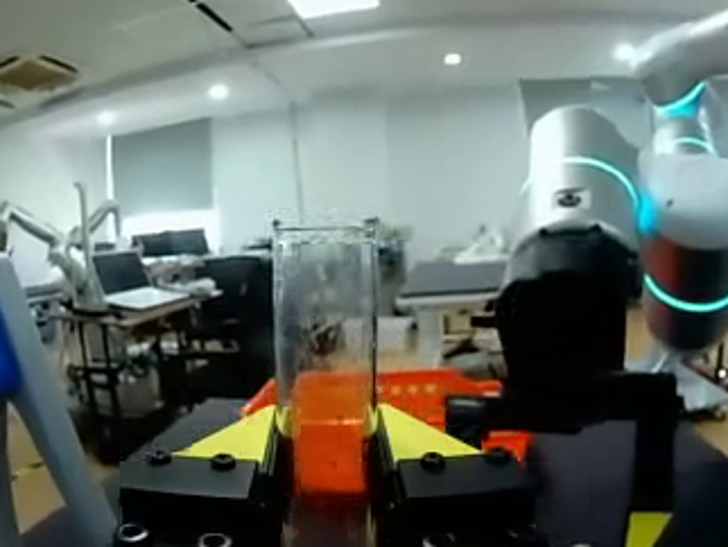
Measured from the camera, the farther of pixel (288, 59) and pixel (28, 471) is pixel (288, 59).
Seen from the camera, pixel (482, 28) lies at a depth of 3.43 m.
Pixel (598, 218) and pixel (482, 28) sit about 3.78 m from each other.
